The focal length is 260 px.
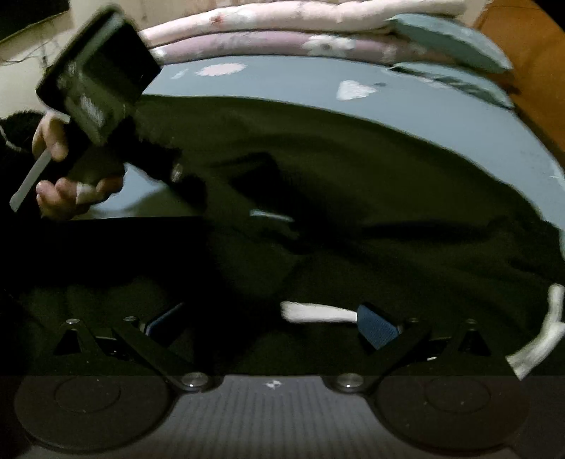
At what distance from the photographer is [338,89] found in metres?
0.451

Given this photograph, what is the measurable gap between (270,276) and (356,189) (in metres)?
0.123

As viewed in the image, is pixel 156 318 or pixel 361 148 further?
pixel 361 148

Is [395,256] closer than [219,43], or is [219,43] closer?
[395,256]

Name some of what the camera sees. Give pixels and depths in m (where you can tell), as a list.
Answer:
- pale blue bedsheet (423, 105): 0.415 m
- grey-blue pillow (448, 38)

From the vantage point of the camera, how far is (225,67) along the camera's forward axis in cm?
63.0

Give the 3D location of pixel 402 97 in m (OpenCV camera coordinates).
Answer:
(0.264, -0.304, 0.440)

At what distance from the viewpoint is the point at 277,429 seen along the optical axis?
4.2 centimetres

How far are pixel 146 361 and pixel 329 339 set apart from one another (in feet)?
0.389

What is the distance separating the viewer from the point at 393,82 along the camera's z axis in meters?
0.513

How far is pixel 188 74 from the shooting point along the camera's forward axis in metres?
0.629

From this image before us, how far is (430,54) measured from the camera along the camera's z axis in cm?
56.5

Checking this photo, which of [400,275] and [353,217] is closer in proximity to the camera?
[400,275]

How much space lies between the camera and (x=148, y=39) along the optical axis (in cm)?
81.2

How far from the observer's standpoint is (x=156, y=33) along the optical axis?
78.7cm

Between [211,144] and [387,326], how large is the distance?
11.88 inches

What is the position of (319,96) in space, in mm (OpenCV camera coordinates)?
(80, -267, 422)

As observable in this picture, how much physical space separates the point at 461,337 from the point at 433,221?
160 millimetres
